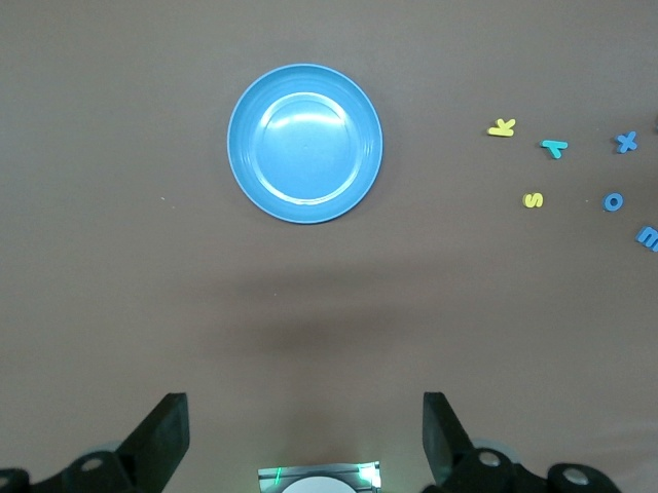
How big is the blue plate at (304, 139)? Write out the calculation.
Actual span ≈ 19.7 cm
Edge pixels: (304, 64), (304, 222)
Span in the image = 222 − 64 = 158 px
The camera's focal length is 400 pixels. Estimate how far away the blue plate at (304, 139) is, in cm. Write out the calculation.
Depth = focal length × actual span ÷ span in the image = 400 × 19.7 ÷ 158 = 49.9 cm
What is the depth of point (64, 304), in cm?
55.9
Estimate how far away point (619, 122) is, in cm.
53.0
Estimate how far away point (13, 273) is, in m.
0.548
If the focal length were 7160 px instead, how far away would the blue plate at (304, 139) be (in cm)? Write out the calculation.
Depth = focal length × actual span ÷ span in the image = 7160 × 19.7 ÷ 158 = 892.7 cm
